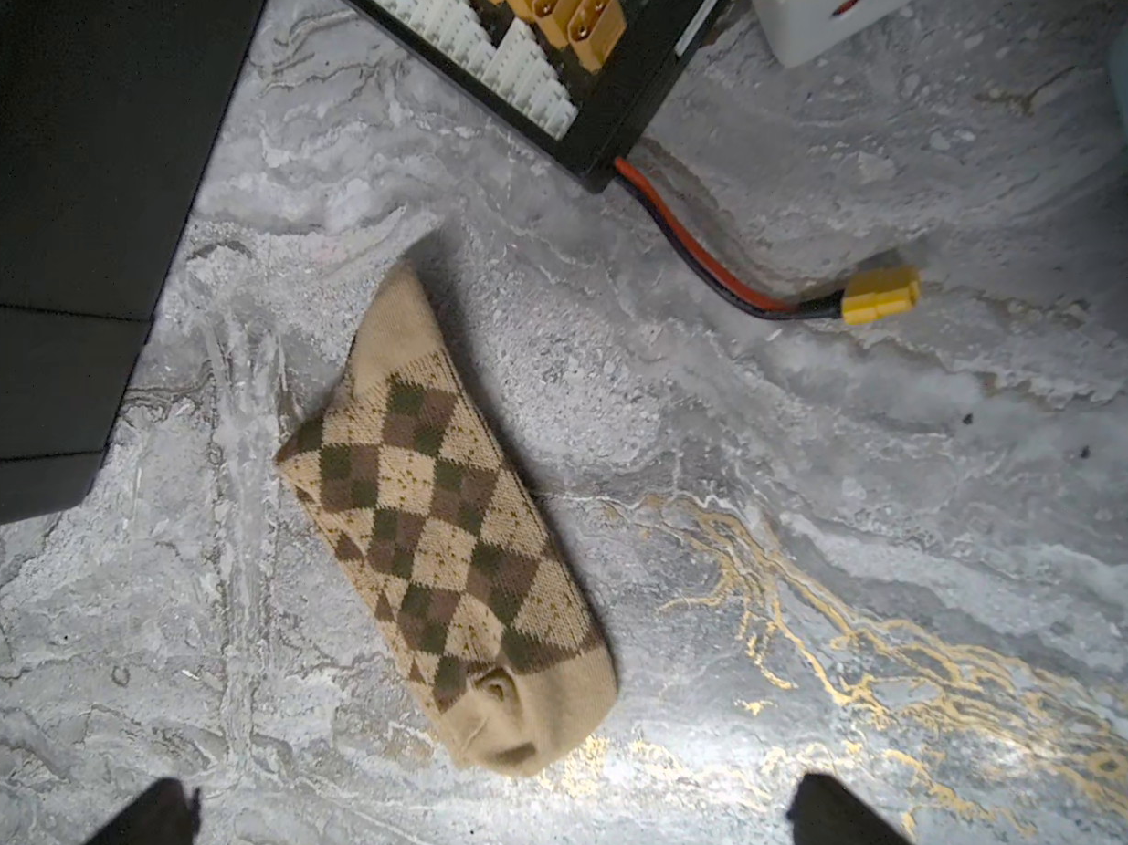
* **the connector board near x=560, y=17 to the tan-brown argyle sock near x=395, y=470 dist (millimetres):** 149
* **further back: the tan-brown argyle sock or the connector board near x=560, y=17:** tan-brown argyle sock
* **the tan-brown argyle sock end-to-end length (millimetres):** 151
